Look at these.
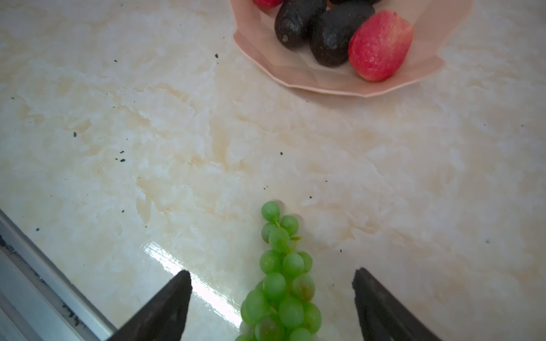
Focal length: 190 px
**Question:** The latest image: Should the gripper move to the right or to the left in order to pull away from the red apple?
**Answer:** left

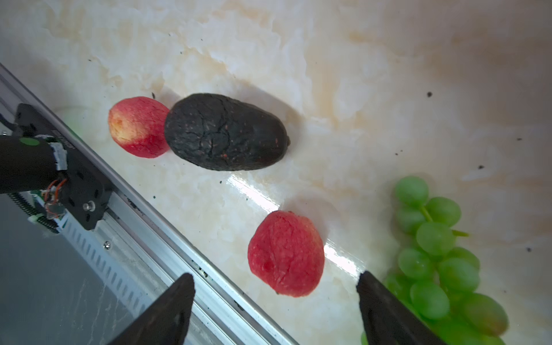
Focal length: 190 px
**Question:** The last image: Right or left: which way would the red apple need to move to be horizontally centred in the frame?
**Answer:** right

